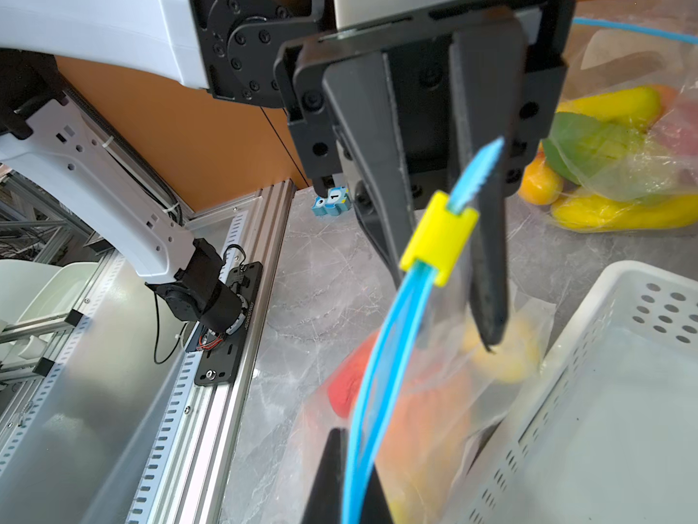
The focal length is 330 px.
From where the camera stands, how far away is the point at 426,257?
0.222 ft

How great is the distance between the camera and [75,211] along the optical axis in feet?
1.070

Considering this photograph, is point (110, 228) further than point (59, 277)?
No

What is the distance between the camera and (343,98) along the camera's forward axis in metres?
0.100

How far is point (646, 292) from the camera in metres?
0.263

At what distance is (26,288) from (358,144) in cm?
162.0

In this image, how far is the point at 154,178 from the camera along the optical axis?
727 mm

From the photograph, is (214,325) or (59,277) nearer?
(214,325)

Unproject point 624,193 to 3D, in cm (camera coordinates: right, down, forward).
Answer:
(23.0, -5.3, 27.2)

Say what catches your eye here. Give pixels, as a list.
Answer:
- blue zipper strip (375, 378)
- yellow slider (440, 237)

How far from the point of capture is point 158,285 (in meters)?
0.411

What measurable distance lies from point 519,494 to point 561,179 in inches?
11.00

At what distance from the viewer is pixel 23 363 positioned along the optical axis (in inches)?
26.23

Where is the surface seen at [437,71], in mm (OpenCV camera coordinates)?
(29, -58, 106)

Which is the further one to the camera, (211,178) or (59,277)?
(59,277)

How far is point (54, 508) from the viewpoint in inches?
18.09

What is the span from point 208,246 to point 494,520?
42.5 centimetres

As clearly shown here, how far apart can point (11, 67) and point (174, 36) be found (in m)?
0.171
